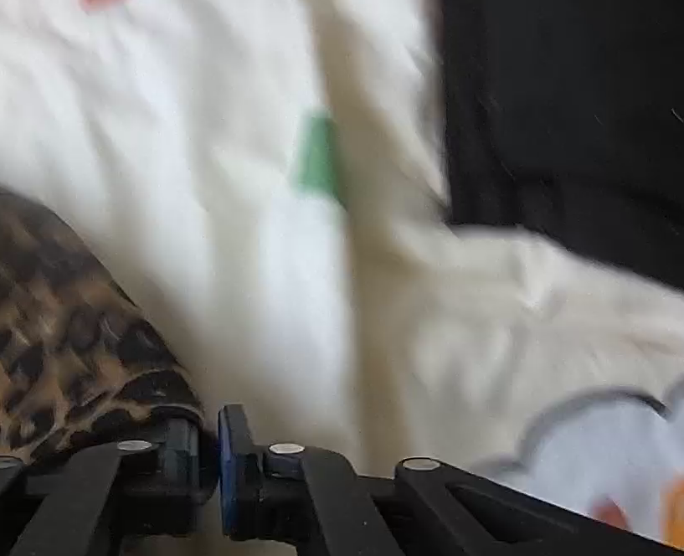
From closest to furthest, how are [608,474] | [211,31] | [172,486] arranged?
[172,486]
[608,474]
[211,31]

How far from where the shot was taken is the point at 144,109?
0.939 feet

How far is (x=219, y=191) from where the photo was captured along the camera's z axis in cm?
25.4

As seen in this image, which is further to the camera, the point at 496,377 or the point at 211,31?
the point at 211,31

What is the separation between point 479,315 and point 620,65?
11.7 centimetres

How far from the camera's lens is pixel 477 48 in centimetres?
25.9

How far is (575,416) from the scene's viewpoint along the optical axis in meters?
0.206

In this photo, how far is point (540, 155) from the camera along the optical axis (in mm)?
231

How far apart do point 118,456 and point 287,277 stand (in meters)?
0.139

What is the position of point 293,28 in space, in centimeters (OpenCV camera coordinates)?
(-2.0, -12.1, 28.8)

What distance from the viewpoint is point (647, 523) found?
188 mm

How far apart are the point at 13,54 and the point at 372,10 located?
224mm

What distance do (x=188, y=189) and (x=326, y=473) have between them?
7.52 inches

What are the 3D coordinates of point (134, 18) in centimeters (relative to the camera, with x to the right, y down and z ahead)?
(-11.3, -14.9, 32.0)

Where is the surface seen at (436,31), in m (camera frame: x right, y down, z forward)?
(0.048, -0.114, 0.277)

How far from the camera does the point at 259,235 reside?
0.239 m

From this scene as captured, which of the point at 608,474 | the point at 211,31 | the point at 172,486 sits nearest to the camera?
the point at 172,486

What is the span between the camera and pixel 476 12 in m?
0.266

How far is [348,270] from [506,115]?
0.093 m

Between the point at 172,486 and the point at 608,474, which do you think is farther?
the point at 608,474

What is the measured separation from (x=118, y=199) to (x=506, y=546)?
0.239m

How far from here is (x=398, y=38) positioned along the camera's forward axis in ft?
0.926
